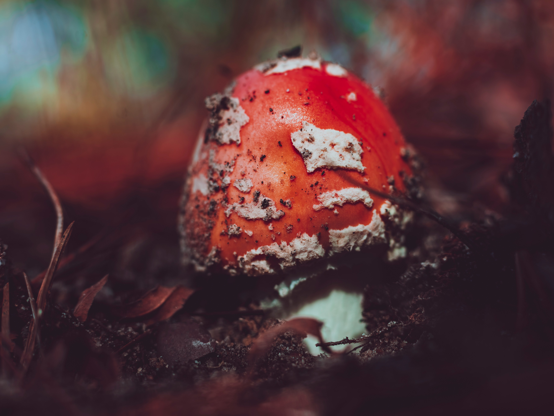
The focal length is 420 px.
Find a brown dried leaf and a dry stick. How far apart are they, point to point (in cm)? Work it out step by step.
Brown dried leaf: pixel (280, 329), depth ≈ 9.1 cm
Dry stick: pixel (43, 300), depth ≈ 9.6 cm
Difference across the image ≈ 5.5 cm
Depth difference = 9.6 - 9.1 = 0.5 cm
Straight-line distance = sqrt(difference across the image^2 + depth difference^2) = sqrt(5.5^2 + 0.5^2) = 5.5 cm
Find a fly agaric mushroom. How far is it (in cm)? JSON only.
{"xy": [294, 175], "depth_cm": 10.7}
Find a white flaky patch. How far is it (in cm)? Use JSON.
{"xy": [282, 254], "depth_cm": 10.6}
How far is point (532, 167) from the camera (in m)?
0.098
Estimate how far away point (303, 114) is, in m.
0.111
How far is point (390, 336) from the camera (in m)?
0.105
